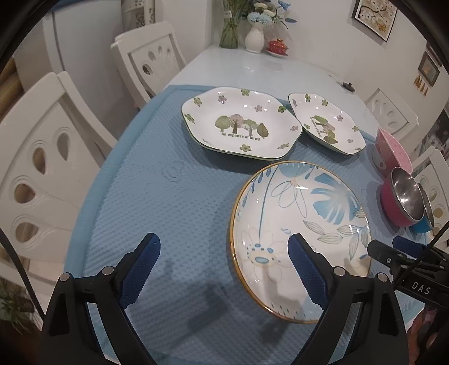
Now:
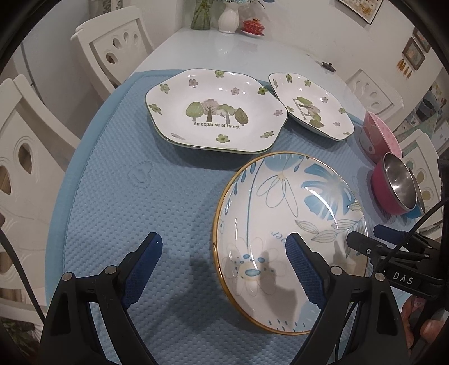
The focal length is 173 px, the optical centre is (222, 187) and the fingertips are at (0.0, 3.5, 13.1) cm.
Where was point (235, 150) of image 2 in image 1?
[255, 156]
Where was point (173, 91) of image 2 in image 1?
[205, 105]
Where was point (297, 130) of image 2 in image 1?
[312, 145]
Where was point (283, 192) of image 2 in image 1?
[294, 195]
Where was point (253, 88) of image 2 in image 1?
[274, 106]
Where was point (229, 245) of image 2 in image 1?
[244, 232]
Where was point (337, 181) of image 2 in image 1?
[344, 190]
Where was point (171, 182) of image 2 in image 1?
[199, 178]
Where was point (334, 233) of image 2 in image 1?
[339, 236]
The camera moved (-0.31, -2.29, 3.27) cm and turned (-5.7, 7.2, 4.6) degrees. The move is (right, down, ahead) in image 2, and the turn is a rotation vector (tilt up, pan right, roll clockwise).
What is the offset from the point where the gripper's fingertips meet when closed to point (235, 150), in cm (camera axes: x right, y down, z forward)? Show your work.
In image 1: (255, 156)
Lens distortion: small
Without the rotation = (255, 156) rotated by (5.7, -7.2, -4.6) degrees = (230, 137)
Parallax in y = 137 − 150 = -13 px
Pixels from centre = 137 − 187 = -50 px
Depth = (focal length × move down − pixels from centre × move ahead) ÷ parallax = (173 × (-2.29) − (-50) × 3.27) ÷ (-13) = (-396.17 − (-163.5)) ÷ (-13) = -232.67 ÷ (-13) = 17.9 cm
Right of the camera = (x − centre x) × depth ÷ focal length = (235 − 222) × 17.9 ÷ 173 = 1.3 cm
Down from the camera = (y − centre y) × depth ÷ focal length = (150 − 187) × 17.9 ÷ 173 = -3.8 cm
Offset = (right, down, depth) − fingertips = (1.3, -3.8, 17.9) − (0.0, 3.5, 13.1) = (1.3, -7.3, 4.8) cm
Would closing now pinch that exact spot? no
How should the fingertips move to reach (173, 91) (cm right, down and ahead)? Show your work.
In image 1: (205, 105)
Lens distortion: too large to triangulate
Depth ≈ 22.7 cm
Right of the camera ≈ -7.5 cm
Down from the camera ≈ -14.6 cm
Offset = (right, down, depth) − fingertips = (-7.5, -14.6, 22.7) − (0.0, 3.5, 13.1) = (-7.5, -18.1, 9.6) cm
Would closing now pinch that exact spot? no
